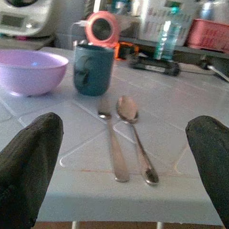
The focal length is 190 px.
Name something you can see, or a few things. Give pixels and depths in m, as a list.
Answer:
- spoon [127,108]: 0.341 m

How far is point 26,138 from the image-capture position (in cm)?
7.1

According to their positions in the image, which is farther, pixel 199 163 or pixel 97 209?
pixel 97 209

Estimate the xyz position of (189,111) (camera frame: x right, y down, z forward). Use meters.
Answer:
(0.161, -0.008, 0.422)

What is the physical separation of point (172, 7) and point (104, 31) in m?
0.286

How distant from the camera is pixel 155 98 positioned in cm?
45.5

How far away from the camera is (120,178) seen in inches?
8.26

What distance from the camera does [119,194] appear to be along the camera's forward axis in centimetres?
19.2

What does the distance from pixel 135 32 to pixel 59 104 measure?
2.070 ft

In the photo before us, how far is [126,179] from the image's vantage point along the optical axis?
0.688 ft

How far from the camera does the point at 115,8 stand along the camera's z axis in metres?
0.933

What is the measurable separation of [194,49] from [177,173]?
0.786 meters

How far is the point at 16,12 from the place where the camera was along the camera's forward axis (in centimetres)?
81.5

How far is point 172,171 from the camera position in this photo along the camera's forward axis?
0.776ft

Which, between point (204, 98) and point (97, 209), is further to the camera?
point (204, 98)

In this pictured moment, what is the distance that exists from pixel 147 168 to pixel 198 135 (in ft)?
0.495

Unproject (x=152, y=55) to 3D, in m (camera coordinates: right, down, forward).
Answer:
(0.175, -0.270, 0.889)

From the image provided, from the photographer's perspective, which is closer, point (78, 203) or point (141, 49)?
point (78, 203)
